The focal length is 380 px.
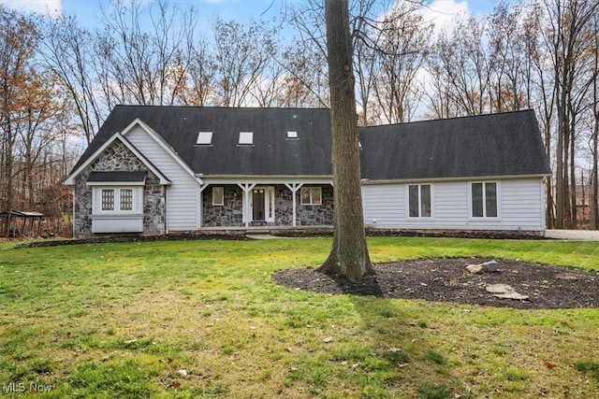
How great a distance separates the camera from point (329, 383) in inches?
119

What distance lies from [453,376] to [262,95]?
90.7 feet

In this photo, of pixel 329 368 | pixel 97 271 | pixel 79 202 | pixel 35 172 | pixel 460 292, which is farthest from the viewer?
pixel 35 172

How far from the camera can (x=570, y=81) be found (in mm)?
22234

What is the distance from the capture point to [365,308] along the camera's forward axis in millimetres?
4863

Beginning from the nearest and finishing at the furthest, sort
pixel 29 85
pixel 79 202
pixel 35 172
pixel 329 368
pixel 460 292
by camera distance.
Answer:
pixel 329 368
pixel 460 292
pixel 79 202
pixel 29 85
pixel 35 172

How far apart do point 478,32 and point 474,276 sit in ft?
80.5

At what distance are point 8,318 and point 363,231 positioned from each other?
5.31 metres

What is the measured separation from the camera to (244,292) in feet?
19.1

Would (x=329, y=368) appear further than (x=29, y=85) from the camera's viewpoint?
No

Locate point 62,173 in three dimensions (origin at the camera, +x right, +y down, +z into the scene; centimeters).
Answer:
(-1907, -211, 3027)

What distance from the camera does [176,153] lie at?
57.4 ft

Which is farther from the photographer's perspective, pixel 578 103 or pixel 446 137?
pixel 578 103

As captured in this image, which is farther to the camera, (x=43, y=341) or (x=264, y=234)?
(x=264, y=234)

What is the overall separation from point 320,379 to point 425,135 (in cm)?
1759

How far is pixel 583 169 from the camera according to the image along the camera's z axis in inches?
1272

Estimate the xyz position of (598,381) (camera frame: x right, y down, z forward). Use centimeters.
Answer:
(237, 144, 298)

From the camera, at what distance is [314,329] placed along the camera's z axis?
4.13m

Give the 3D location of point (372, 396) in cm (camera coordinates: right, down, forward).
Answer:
(55, 148, 283)

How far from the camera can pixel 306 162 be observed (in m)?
18.6

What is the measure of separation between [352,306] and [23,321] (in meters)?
3.93

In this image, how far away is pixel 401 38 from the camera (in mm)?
26141

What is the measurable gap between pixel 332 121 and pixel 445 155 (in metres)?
11.9
